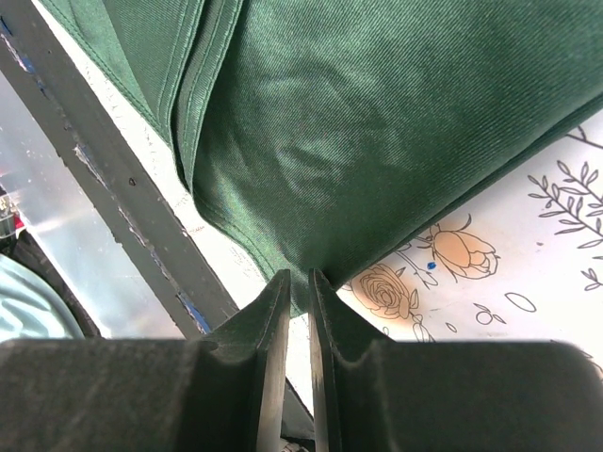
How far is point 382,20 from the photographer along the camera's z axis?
0.288ft

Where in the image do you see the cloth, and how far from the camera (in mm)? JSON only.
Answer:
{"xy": [377, 122], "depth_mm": 101}

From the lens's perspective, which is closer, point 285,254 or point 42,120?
point 285,254

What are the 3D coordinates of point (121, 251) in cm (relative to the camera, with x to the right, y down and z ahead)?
(-16.3, 2.0, 33.2)

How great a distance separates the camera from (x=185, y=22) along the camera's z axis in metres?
0.12

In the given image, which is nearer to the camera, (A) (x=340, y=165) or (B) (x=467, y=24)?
(B) (x=467, y=24)

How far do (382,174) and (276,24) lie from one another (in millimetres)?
54

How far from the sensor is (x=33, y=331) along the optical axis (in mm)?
802

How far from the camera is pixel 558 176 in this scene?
0.276 feet

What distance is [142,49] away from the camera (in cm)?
14.6

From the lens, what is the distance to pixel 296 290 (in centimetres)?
15.8

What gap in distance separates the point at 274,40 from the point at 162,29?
51 mm

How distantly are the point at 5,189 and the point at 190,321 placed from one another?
49.9 centimetres

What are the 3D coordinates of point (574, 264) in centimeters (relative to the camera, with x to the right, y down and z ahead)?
(6.8, 0.8, 9.1)

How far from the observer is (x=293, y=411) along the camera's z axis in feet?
0.85

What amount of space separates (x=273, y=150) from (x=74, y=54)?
0.504 feet

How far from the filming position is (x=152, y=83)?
152mm

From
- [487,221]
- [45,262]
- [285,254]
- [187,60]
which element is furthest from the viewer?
[45,262]
